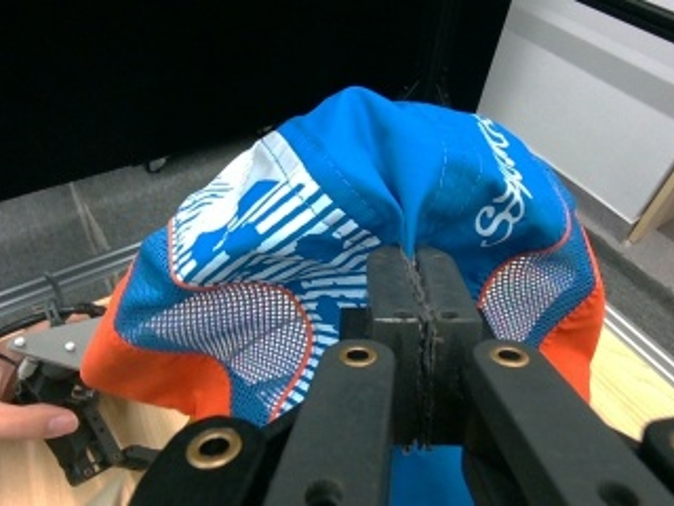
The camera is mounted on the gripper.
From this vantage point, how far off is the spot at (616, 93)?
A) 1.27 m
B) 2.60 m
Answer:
A) 1.27 m
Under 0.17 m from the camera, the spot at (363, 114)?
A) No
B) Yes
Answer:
B) Yes
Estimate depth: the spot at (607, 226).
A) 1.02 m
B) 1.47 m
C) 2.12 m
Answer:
B) 1.47 m
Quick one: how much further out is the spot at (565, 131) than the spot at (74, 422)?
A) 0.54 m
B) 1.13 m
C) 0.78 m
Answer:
B) 1.13 m
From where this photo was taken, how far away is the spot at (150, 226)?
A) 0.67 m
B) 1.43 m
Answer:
B) 1.43 m
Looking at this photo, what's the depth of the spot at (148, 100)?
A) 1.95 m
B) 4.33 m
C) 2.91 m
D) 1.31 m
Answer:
D) 1.31 m
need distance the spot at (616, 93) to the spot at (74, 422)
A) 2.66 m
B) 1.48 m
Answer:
B) 1.48 m
